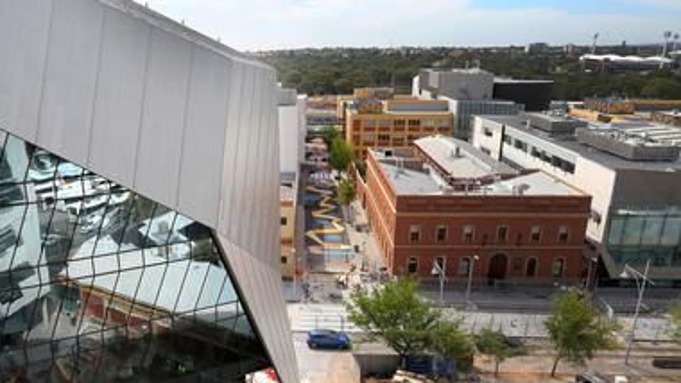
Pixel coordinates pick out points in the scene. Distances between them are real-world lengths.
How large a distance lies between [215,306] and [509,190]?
41.7 metres

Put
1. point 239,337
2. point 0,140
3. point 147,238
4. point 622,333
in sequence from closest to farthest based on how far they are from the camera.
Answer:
point 0,140 → point 147,238 → point 239,337 → point 622,333

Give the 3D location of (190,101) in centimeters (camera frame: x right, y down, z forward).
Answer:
(-525, -315, 2062)

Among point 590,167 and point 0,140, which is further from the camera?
point 590,167

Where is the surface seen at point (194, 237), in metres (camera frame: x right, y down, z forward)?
(-5.36, 1.67, 21.49)

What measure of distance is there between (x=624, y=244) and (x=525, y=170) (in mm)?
14747

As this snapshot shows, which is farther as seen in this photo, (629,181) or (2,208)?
(629,181)

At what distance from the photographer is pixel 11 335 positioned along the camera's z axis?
21.3m

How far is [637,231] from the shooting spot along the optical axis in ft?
191

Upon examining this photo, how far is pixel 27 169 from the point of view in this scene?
17630 mm

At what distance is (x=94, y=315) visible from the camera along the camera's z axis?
22.2 metres

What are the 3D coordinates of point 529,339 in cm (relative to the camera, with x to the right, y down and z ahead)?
(1430, 1132, 4710)

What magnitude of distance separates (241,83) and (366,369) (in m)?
23.5

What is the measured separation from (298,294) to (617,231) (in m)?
30.5

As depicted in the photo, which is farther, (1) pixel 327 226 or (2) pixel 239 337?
(1) pixel 327 226

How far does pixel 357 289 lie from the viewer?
48473 millimetres

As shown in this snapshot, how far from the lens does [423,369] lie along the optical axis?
4031cm

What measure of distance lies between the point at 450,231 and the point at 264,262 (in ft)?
107

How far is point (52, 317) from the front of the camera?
21420 millimetres

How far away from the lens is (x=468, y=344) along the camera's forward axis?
39505mm

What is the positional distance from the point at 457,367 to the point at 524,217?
21.0m

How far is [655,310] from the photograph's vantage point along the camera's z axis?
55009 millimetres

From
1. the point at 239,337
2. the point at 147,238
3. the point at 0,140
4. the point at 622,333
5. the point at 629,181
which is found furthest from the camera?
the point at 629,181
